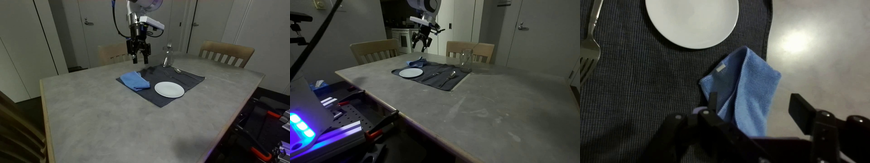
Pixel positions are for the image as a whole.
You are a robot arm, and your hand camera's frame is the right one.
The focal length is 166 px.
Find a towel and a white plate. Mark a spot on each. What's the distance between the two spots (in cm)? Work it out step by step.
Towel: pixel (754, 81), depth ≈ 28.3 cm
White plate: pixel (693, 22), depth ≈ 27.2 cm
Gap across the image ≈ 14.1 cm
Depth gap = 28.3 - 27.2 = 1.1 cm
Distance = √(gap across the image² + depth gap²) = √(14.1² + 1.1²) = 14.1 cm
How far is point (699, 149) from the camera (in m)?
0.276
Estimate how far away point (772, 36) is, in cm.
31.3
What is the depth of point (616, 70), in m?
0.248
